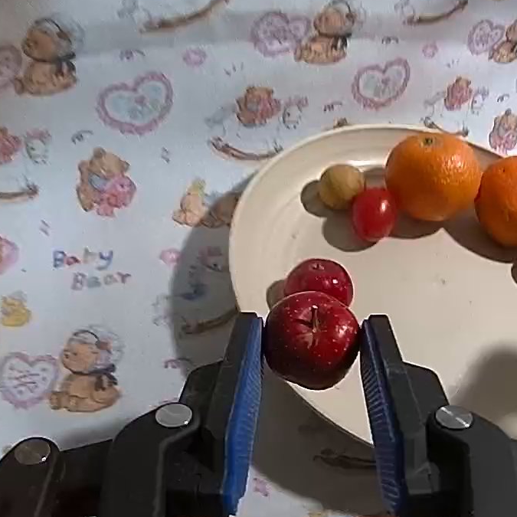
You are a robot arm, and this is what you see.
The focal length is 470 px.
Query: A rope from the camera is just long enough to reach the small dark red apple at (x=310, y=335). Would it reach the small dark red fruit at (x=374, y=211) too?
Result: no
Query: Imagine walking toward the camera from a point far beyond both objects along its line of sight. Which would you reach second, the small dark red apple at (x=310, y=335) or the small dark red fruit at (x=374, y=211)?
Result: the small dark red apple
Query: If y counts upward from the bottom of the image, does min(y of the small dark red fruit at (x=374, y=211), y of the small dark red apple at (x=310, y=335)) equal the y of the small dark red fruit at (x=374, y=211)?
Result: no
